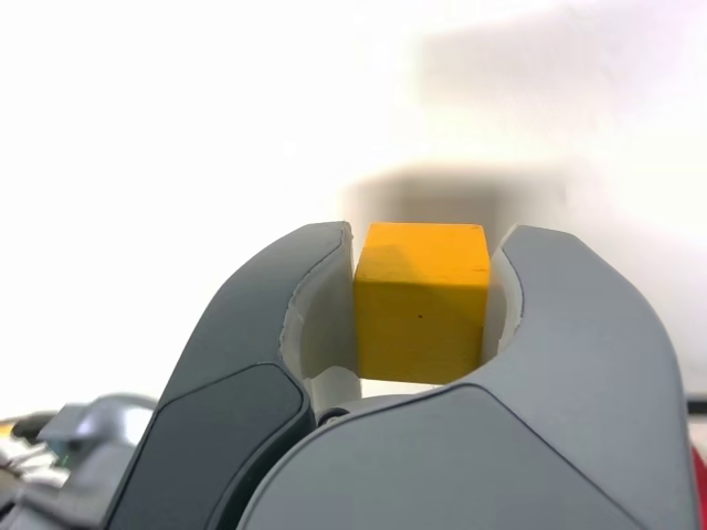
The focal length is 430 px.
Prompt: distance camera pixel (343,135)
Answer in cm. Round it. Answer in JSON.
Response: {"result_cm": 19}

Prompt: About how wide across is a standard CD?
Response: A standard CD is about 12 centimetres across.

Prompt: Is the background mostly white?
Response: Yes, mostly white.

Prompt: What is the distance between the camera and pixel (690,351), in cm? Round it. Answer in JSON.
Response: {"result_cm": 22}

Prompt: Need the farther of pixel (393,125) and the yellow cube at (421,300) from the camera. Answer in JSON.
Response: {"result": "pixel (393,125)"}

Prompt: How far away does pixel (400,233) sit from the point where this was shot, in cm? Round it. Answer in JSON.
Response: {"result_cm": 14}

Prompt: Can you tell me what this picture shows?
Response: A grey robotic gripper holds a small orange-yellow block between its two fingers above a bright, blurry white surface.

